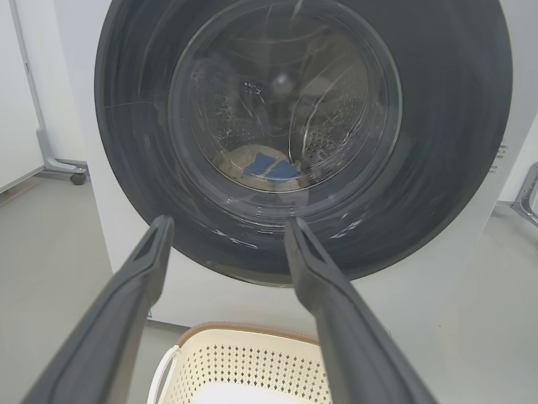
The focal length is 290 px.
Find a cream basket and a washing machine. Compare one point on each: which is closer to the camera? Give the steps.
Cream basket: pixel (238, 363), depth ≈ 50.6 cm
Washing machine: pixel (291, 95), depth ≈ 39.3 cm
Compare the depths: 39.3 < 50.6
Closer to the camera: washing machine
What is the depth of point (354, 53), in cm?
33.9
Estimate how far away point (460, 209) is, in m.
0.329
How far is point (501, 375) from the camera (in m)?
0.539
